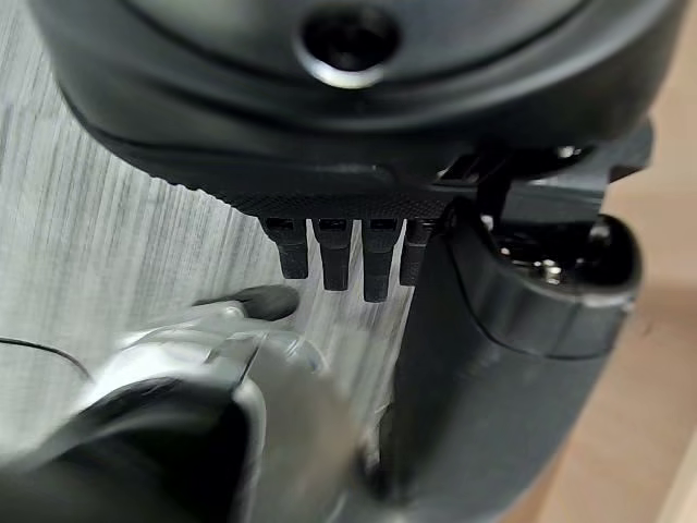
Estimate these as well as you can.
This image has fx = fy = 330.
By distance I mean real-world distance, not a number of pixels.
(1) The point at <45, 239> to the point at <477, 425>, how far?
Solution: 63cm
(2) Which one is more distant from the lens: the point at <477, 425> or the point at <64, 256>?
Solution: the point at <64, 256>
(3) Out of the point at <45, 239> and the point at <65, 458>, which is closer in?
Solution: the point at <65, 458>
(4) how far away is the point at <143, 320> from the camera in this shot
Solution: 50cm
(5) How far does the point at <382, 455> lie from the point of view of this shot?
Solution: 8cm
